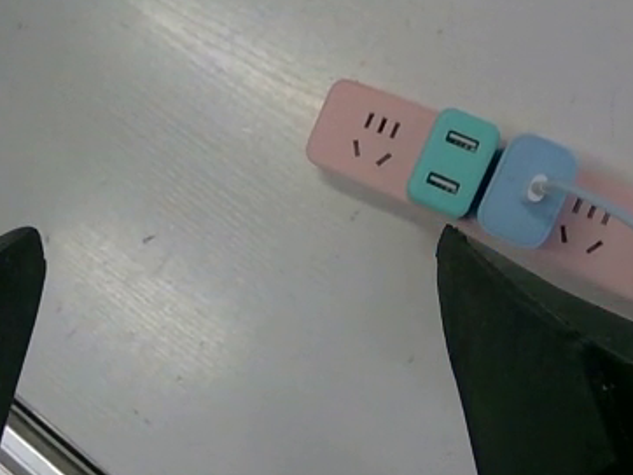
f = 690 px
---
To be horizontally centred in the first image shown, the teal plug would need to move left.
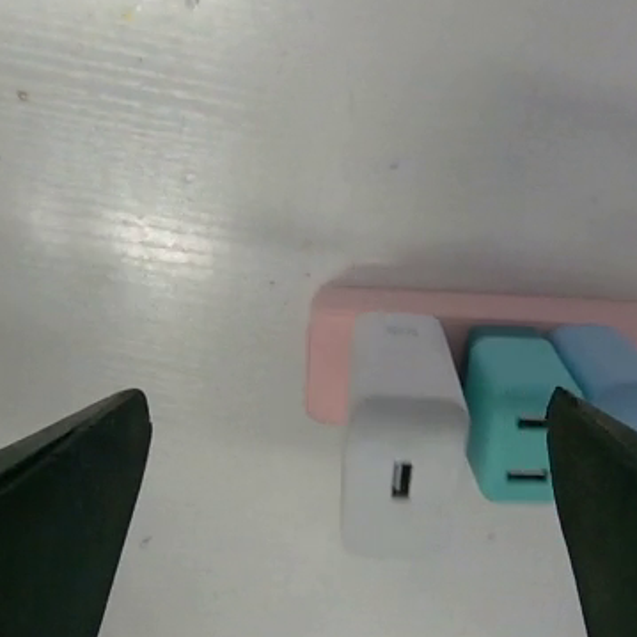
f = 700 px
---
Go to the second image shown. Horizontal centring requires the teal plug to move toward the left.
